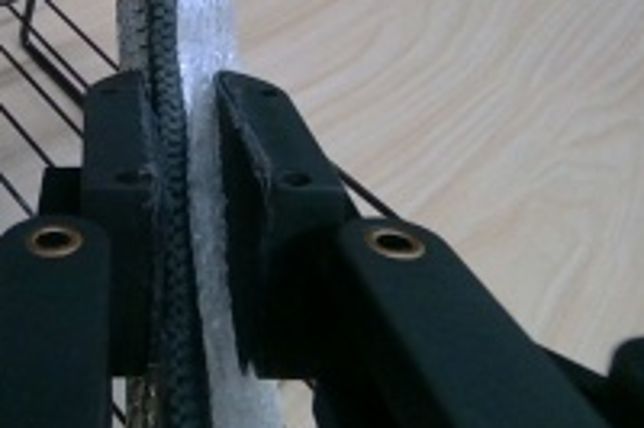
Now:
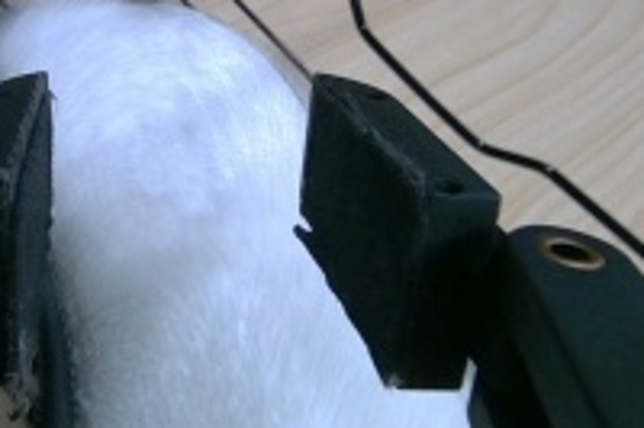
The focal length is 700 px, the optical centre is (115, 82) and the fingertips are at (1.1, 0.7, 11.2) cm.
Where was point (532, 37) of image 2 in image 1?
[355, 62]
